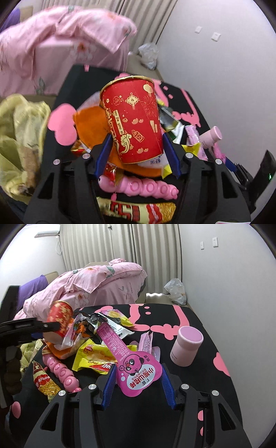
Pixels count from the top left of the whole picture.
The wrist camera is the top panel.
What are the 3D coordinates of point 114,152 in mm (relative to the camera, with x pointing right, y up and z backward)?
(-26, -49, -115)

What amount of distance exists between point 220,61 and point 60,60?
1030 mm

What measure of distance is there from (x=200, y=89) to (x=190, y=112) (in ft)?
2.05

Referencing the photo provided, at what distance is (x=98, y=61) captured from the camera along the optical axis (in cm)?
33.7

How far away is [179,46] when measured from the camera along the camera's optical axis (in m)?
1.14

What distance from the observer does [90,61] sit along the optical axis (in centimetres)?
33.1

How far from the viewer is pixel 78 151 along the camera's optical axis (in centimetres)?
11.1

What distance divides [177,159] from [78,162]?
76mm

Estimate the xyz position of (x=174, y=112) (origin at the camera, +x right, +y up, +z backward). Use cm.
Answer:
(11.8, -0.7, -32.1)

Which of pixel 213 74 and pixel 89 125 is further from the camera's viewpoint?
pixel 213 74

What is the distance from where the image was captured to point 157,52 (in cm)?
156.6

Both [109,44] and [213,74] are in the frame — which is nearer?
[109,44]

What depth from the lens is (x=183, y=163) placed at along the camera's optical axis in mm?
69

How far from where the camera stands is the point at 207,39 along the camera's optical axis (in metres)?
0.68

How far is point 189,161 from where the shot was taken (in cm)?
6.6

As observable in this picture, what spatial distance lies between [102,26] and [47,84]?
0.35m

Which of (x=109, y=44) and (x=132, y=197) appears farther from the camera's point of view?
(x=109, y=44)
